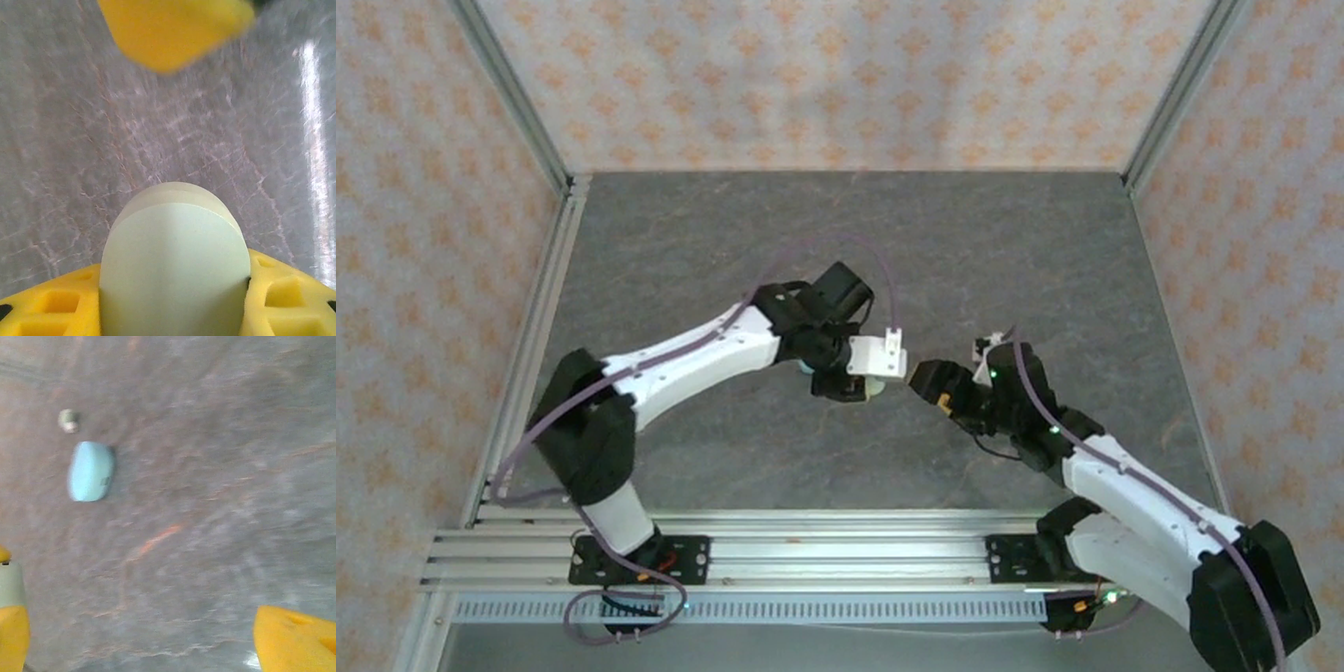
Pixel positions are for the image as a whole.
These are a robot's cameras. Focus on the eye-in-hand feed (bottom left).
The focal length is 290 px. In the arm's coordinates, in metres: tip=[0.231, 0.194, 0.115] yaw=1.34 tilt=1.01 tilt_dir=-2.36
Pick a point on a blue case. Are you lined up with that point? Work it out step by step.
Blue case: pixel (90, 471)
Going straight down, the gripper lands at: (291, 579)
Offset right in the image ≈ -0.164 m
Offset up in the image ≈ 0.073 m
Image right, in the arm's axes = (cos(yaw), sin(yaw)) = (cos(1.34), sin(1.34)) = (0.229, 0.973)
Image up, in the arm's axes = (-sin(yaw), cos(yaw)) = (-0.973, 0.229)
Move = offset right × image right + offset up × image up = -0.164 × (0.229, 0.973) + 0.073 × (-0.973, 0.229) = (-0.109, -0.143) m
Target = tip + move = (0.231, 0.194) + (-0.109, -0.143) = (0.122, 0.051) m
Distance to move = √((-0.109)² + (-0.143)²) = 0.180 m
Lined up (within 0.02 m)? 0.180 ≥ 0.02, so no
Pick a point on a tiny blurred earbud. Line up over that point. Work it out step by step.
Tiny blurred earbud: pixel (69, 420)
Going straight down, the gripper lands at: (291, 579)
Offset right in the image ≈ -0.240 m
Offset up in the image ≈ 0.141 m
Image right, in the arm's axes = (cos(yaw), sin(yaw)) = (cos(1.34), sin(1.34)) = (0.229, 0.973)
Image up, in the arm's axes = (-sin(yaw), cos(yaw)) = (-0.973, 0.229)
Move = offset right × image right + offset up × image up = -0.240 × (0.229, 0.973) + 0.141 × (-0.973, 0.229) = (-0.192, -0.201) m
Target = tip + move = (0.231, 0.194) + (-0.192, -0.201) = (0.039, -0.007) m
Distance to move = √((-0.192)² + (-0.201)²) = 0.278 m
Lined up before the move (within 0.02 m)? 0.278 ≥ 0.02, so no
